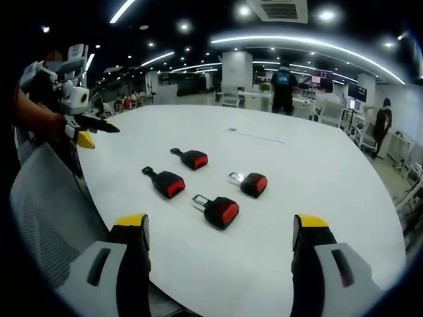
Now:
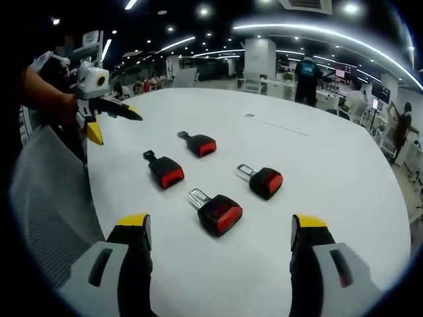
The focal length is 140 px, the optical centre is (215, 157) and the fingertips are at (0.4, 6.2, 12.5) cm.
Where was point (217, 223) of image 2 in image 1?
[222, 217]
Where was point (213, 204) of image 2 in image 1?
[216, 204]
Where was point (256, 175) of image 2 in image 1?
[244, 179]
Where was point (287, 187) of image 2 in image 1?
[272, 187]
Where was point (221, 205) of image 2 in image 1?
[222, 203]
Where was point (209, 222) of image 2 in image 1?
[215, 218]
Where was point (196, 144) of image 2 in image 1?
[190, 158]
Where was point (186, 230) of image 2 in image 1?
[195, 228]
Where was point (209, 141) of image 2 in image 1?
[202, 155]
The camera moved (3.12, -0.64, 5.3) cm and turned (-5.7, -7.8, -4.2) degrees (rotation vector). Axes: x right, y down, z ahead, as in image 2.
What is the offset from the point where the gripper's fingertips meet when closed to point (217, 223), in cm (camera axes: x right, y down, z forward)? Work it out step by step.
Match in image 1: (222, 217)
Lens distortion: small
Without the rotation = (222, 217) rotated by (5.7, 7.8, 4.2) degrees = (237, 203)
Shift in x = 237 - 217 = 20 px
Pixels from centre = 237 - 215 = 22 px
Depth = (focal length * move right - pixels from centre * move ahead) / shift = (140 * 3.12 - 22 * 5.3) / 20 = (436.8 - 116.6) / 20 = 320.2 / 20 = 16.0 cm
Right of the camera: about 0.2 cm
Down from the camera: about 8.2 cm
Offset = (right, down, depth) - fingertips = (0.2, 8.2, 16.0) - (0.4, 6.2, 12.5) = (-0.2, 2.0, 3.5) cm
Is that point where the fingertips would close? no
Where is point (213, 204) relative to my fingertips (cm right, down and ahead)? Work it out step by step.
Match in image 1: (216, 204)
Lens distortion: small
Without the rotation = (216, 204) rotated by (5.7, 7.8, 4.2) degrees = (232, 190)
Shift in x = 232 - 213 = 19 px
Pixels from centre = 232 - 215 = 17 px
Depth = (focal length * move right - pixels from centre * move ahead) / shift = (140 * 3.12 - 17 * 5.3) / 19 = (436.8 - 90.1) / 19 = 346.7 / 19 = 18.2 cm
Right of the camera: about -0.2 cm
Down from the camera: about 6.3 cm
Offset = (right, down, depth) - fingertips = (-0.2, 6.3, 18.2) - (0.4, 6.2, 12.5) = (-0.6, 0.1, 5.7) cm
Is that point where the fingertips would close? no
